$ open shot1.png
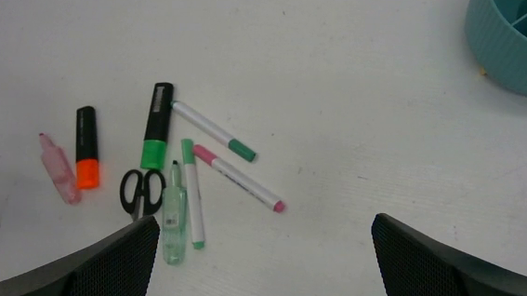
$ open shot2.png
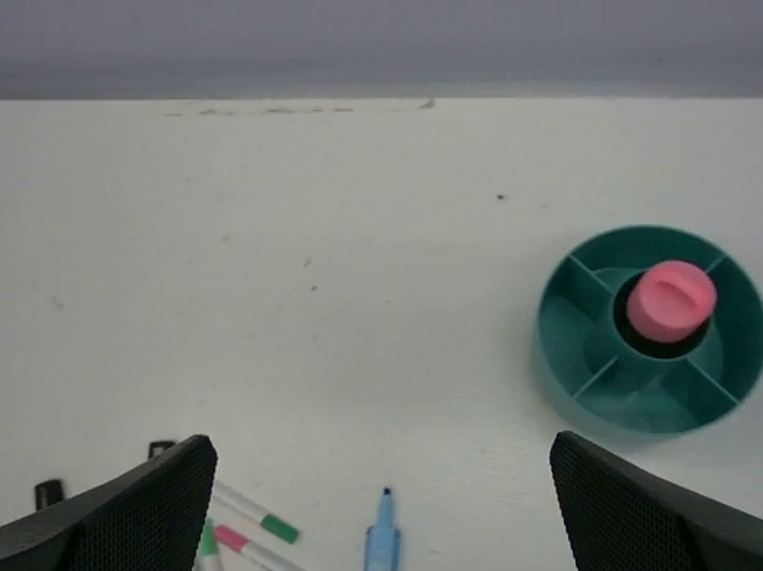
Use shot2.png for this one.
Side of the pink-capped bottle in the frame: right.
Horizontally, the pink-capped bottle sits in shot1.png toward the left.
